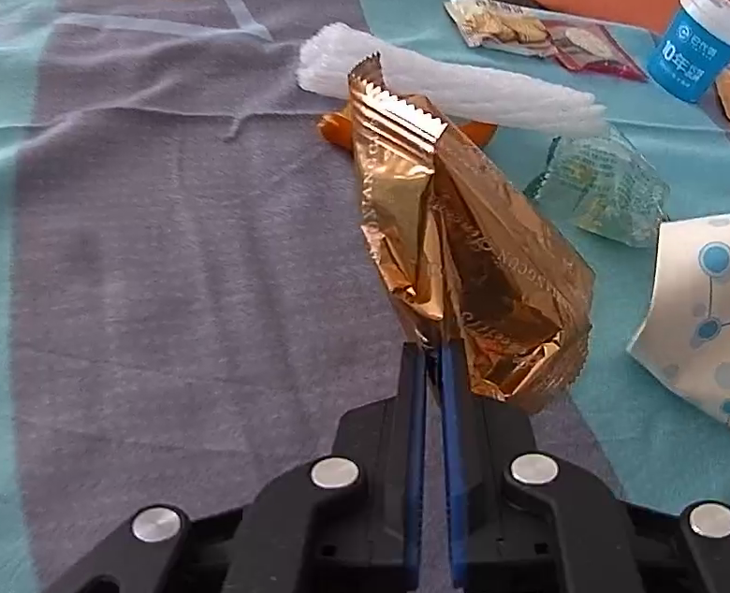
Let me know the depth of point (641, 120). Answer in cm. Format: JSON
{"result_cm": 29.8}
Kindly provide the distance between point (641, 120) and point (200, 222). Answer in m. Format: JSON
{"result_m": 0.258}
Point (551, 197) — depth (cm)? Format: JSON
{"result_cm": 23.2}
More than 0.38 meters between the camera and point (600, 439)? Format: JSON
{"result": false}
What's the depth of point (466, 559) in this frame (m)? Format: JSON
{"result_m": 0.067}
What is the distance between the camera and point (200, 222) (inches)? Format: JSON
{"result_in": 7.0}
